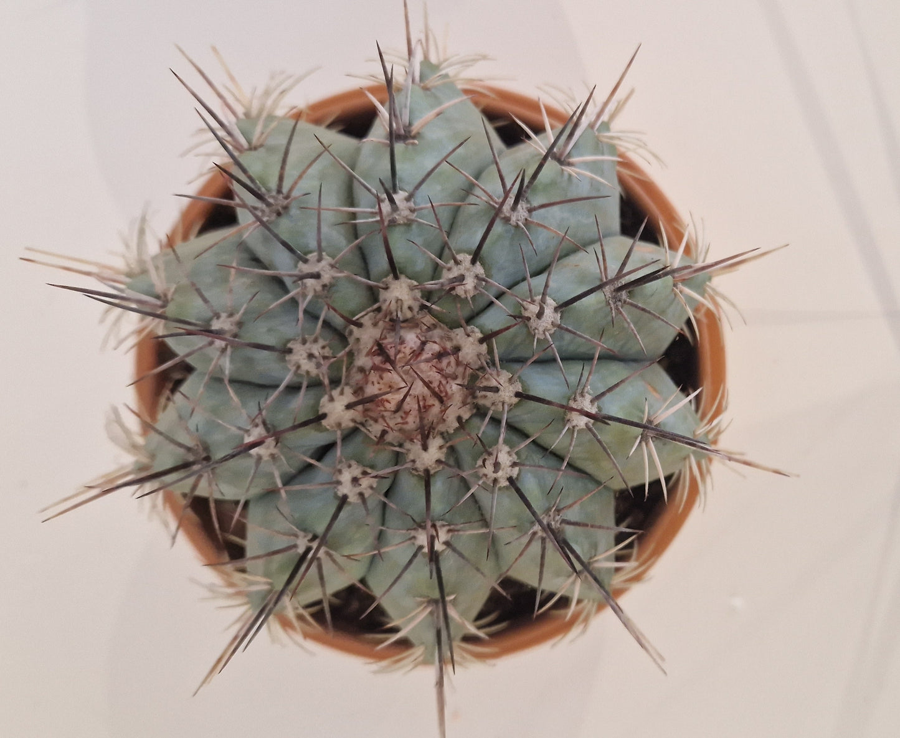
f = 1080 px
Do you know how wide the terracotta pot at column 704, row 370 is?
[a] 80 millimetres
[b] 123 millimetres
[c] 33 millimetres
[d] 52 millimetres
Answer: b
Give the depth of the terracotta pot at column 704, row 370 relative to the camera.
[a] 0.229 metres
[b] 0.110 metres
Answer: a
